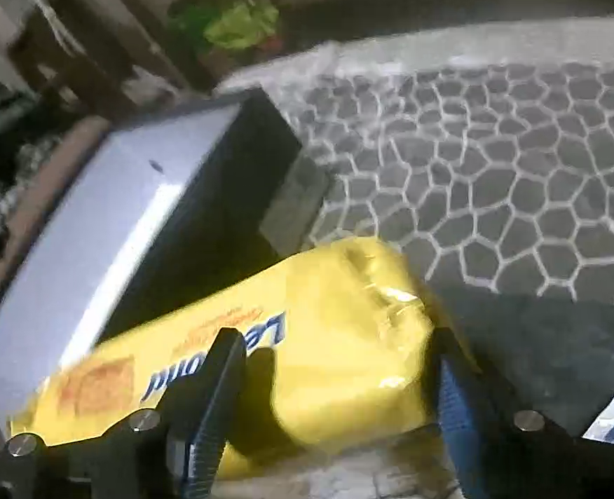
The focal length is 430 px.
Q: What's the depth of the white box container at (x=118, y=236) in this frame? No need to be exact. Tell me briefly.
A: 510 mm, roughly.
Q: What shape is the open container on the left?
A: It is a rectangular box with straight sides.
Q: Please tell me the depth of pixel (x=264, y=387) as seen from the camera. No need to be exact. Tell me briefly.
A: 114 mm, roughly.
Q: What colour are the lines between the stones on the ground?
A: Pale grey or whitish
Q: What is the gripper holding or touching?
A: The gripper has its fingers on a yellow packet with blue lettering.
